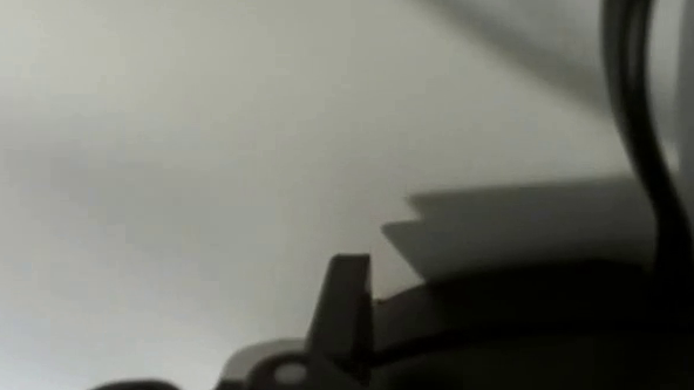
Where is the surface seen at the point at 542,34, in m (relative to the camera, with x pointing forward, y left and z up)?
(0.121, -0.028, 0.023)

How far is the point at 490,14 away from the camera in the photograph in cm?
11.9

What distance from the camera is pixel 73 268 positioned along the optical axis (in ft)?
0.645

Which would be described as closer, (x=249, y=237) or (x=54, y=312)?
(x=249, y=237)

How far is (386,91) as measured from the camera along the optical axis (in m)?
0.136

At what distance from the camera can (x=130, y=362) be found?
23.7cm

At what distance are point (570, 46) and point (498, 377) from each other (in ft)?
0.200

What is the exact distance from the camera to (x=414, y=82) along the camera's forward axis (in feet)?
0.436

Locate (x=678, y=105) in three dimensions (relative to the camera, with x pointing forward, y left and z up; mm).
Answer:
(129, -52, 14)

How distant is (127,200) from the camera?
170 millimetres

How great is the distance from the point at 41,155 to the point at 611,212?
0.104m

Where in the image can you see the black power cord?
(632, 20)

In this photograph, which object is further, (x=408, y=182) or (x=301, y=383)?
(x=408, y=182)

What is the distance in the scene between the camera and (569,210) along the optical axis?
0.159 meters

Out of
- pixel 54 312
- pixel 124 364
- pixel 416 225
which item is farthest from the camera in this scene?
pixel 124 364

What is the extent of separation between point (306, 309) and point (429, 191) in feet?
0.196

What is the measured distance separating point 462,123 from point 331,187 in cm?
3.2

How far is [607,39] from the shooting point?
0.118m
